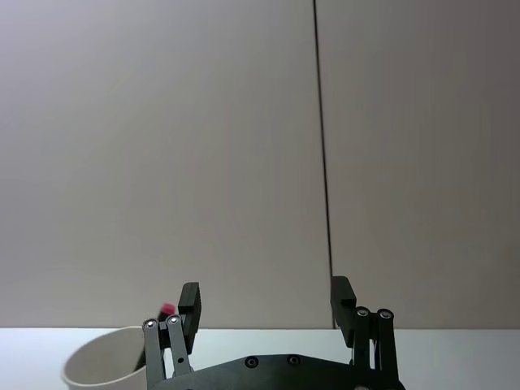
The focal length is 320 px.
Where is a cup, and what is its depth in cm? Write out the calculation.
Pixel: (101, 365)
Endpoints: (69, 358), (138, 358)
Apparent size = 138 - 69 = 69 px
Actual size ~ 6.4 cm
Depth = focal length * actual size / apparent size = 320 * 6.4 / 69 = 29.7 cm
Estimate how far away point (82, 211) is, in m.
0.530
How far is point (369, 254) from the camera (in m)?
0.469
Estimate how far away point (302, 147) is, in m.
0.457
